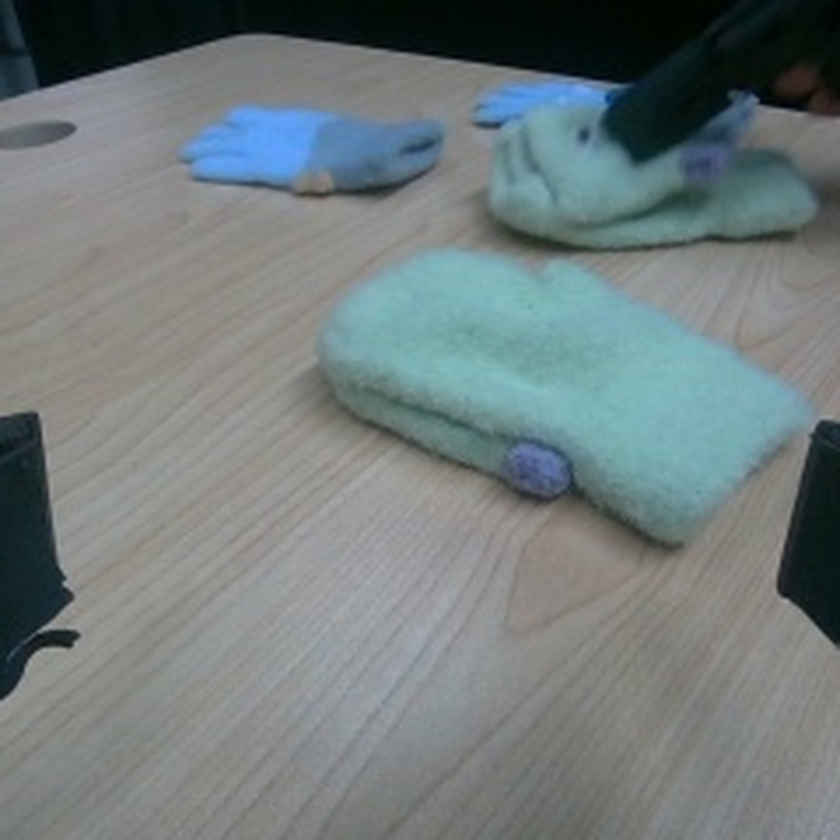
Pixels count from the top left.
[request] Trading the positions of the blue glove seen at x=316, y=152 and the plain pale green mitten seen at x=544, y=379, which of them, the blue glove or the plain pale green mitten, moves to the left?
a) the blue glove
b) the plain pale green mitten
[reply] b
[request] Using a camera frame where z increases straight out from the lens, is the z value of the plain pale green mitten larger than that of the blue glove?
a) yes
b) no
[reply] b
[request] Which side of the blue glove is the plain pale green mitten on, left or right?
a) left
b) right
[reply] b
